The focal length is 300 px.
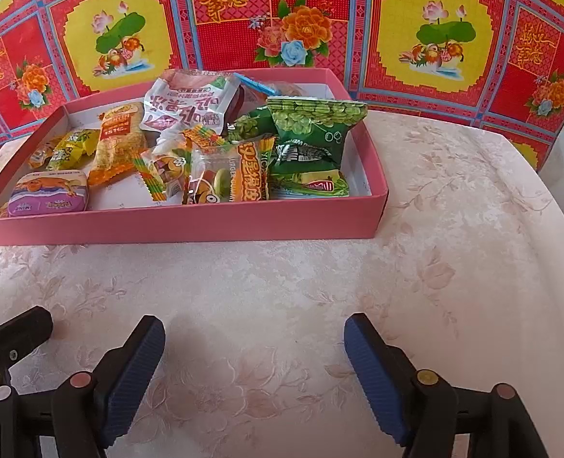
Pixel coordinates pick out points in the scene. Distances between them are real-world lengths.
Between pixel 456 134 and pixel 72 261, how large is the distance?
0.32 metres

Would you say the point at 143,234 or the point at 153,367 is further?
the point at 143,234

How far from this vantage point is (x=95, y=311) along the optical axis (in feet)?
0.41

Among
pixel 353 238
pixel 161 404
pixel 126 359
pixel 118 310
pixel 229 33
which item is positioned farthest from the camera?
pixel 229 33

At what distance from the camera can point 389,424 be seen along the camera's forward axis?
0.06 meters

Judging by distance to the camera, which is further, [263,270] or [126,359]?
[263,270]

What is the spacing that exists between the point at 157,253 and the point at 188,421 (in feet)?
0.29

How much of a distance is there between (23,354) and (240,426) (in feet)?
0.34

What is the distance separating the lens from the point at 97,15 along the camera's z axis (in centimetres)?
17.8

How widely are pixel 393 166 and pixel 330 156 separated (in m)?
0.07

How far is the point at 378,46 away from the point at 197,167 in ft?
0.63

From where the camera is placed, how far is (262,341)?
4.66 inches

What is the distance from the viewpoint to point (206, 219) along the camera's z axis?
0.14 metres

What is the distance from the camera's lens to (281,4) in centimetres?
19.1

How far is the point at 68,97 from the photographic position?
0.788 feet

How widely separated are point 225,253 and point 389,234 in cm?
8.9

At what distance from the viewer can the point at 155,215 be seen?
0.13 metres

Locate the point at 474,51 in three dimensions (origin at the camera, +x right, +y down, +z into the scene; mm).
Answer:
(182, -164, 195)

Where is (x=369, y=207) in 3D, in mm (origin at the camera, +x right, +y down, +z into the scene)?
(41, -10, 134)

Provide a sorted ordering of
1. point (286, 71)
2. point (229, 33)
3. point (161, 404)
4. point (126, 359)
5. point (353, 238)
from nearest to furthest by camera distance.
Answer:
point (126, 359) < point (161, 404) < point (353, 238) < point (229, 33) < point (286, 71)

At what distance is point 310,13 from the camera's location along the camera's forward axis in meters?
0.20

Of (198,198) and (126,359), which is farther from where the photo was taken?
(198,198)

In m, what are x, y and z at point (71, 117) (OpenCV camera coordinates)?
(-0.221, -0.123, 0.242)
